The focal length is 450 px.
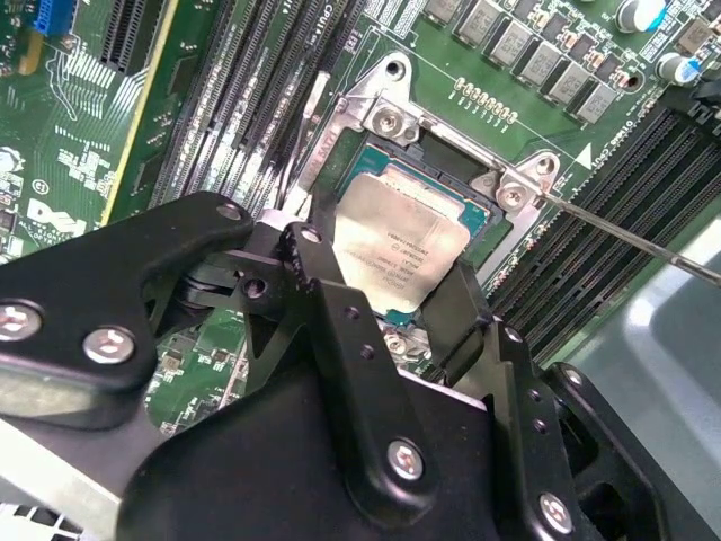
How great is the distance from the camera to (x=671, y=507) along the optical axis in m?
0.085

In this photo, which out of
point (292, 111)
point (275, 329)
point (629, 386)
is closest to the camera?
point (275, 329)

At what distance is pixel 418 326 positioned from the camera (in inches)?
6.70

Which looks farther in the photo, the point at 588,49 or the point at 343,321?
the point at 588,49

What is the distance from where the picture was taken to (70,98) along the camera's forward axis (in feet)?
0.436

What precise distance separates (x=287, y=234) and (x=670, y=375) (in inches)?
5.21

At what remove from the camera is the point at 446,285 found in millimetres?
149

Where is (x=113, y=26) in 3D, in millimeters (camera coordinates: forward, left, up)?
(115, 64, 63)

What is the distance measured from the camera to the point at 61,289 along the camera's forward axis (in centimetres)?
6.5

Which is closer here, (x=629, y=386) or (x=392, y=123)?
(x=392, y=123)

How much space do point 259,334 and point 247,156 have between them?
0.061 metres

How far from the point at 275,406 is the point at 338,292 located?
0.029 meters

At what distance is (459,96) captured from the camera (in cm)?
13.2

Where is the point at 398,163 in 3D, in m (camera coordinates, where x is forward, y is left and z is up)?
(0.137, -0.012, 0.032)

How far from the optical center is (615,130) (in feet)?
0.451

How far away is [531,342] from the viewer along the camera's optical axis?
17.7cm

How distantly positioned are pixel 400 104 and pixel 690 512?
0.118 meters

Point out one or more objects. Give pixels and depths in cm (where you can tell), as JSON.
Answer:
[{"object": "cpu", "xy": [397, 242], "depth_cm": 14.4}, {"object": "thin metal lever", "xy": [615, 230]}]
